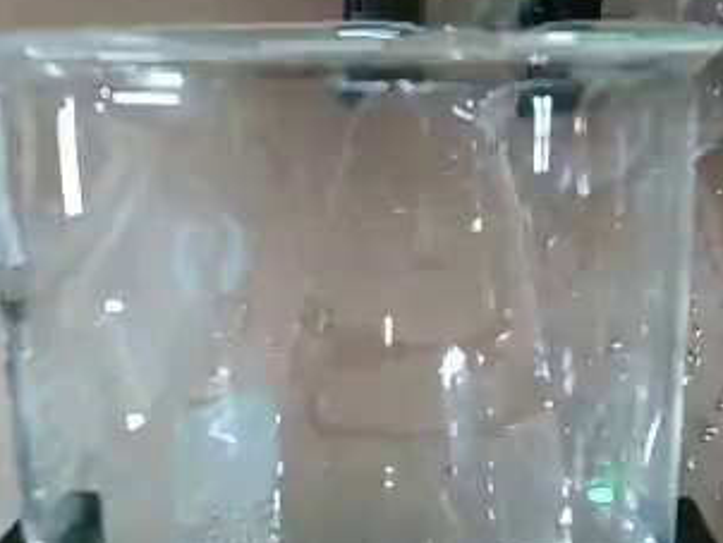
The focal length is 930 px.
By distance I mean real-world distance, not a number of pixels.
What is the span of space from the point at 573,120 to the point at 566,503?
9.7cm

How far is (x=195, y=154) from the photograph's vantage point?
0.197 meters

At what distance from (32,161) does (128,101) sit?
0.88 inches

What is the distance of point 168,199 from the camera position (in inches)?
7.73

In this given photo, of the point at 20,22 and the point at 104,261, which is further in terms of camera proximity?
the point at 20,22

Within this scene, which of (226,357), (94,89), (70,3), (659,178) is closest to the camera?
(94,89)

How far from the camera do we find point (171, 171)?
195 millimetres

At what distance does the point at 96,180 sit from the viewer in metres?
0.189

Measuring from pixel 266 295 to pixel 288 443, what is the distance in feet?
0.109

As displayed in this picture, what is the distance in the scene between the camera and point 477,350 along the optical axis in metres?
0.240

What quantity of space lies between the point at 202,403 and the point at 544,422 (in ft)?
0.303

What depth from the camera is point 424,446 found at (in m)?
0.225

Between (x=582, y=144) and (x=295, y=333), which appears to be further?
(x=582, y=144)

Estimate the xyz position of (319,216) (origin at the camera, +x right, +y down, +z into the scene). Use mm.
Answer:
(-10, -13, 217)

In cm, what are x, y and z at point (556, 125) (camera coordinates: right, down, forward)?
(5.0, -3.8, 23.6)

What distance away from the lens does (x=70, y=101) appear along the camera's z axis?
0.181 metres

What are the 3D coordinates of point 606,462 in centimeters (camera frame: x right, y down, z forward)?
(6.6, 5.1, 25.0)

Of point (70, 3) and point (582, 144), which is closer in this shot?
point (582, 144)

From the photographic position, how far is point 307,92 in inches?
8.03

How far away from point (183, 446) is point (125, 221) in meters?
0.047

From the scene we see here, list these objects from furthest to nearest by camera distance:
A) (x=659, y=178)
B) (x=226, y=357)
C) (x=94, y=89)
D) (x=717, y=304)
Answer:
(x=717, y=304) → (x=659, y=178) → (x=226, y=357) → (x=94, y=89)

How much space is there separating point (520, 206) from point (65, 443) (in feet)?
0.408

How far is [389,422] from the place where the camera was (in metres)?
0.224
